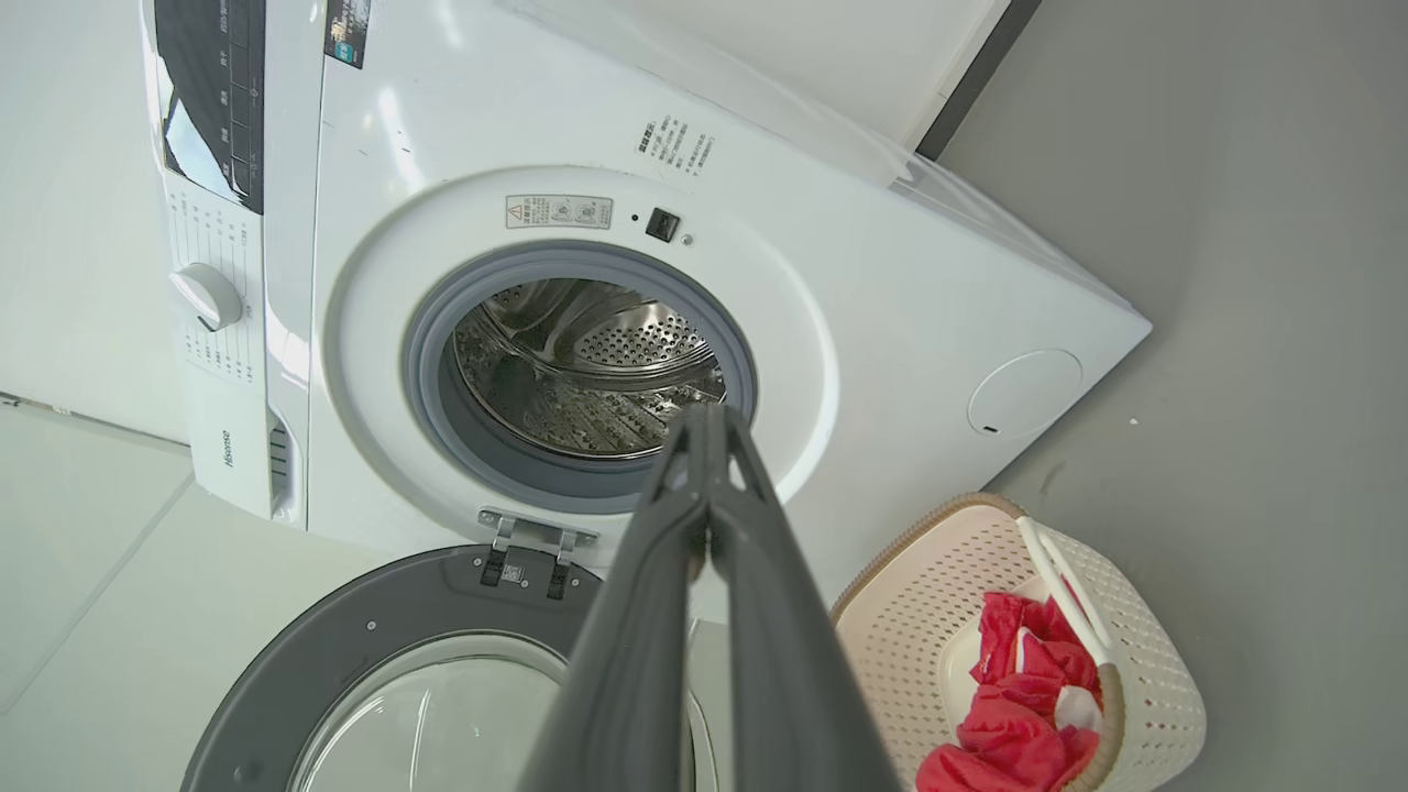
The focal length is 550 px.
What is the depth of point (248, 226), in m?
0.42
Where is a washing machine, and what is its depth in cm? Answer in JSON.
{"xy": [540, 234], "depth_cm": 43.6}
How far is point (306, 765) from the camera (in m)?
0.48
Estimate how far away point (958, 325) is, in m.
0.48
